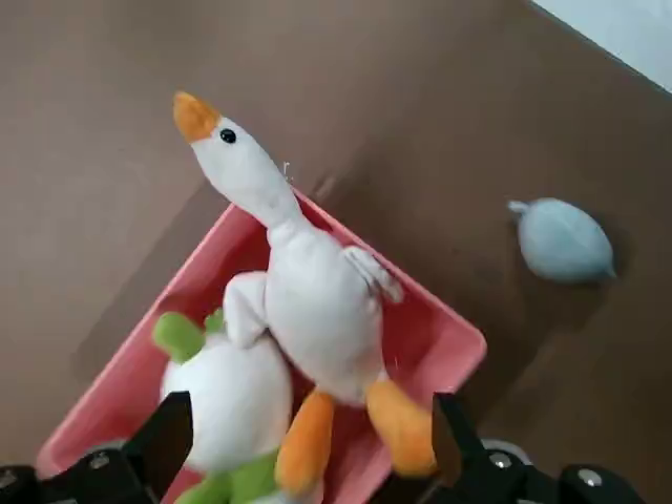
- the spot at pixel x=168, y=374 range from camera: 340 millimetres.
- farther from camera (the spot at pixel x=281, y=81 vs the white plush goose doll at pixel x=306, y=298): The spot at pixel x=281, y=81.
- straight-line distance the spot at pixel x=590, y=233 to the white plush goose doll at pixel x=306, y=298: 264 millimetres.
